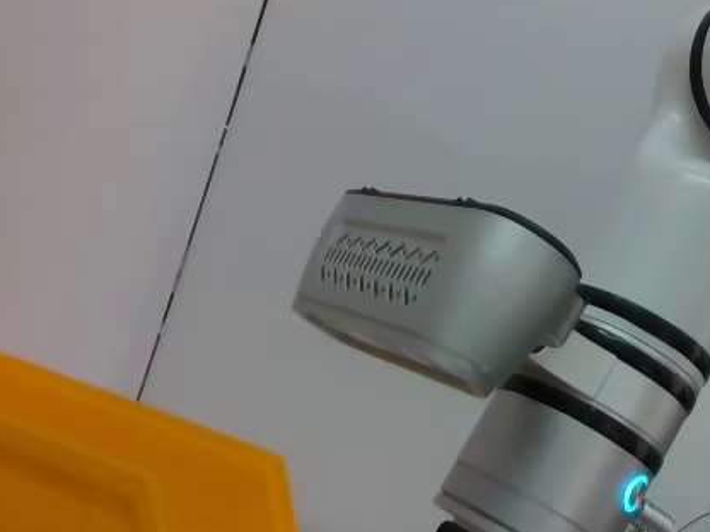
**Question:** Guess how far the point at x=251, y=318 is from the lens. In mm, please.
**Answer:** 886 millimeters.

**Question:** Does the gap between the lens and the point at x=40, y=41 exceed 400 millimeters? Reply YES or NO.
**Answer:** YES.

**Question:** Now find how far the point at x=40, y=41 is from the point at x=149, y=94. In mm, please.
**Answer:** 135 millimeters.

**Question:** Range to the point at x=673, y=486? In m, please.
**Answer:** 2.296 meters.

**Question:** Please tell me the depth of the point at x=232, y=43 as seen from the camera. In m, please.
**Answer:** 0.870 meters.

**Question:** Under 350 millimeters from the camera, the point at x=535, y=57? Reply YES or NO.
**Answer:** NO.

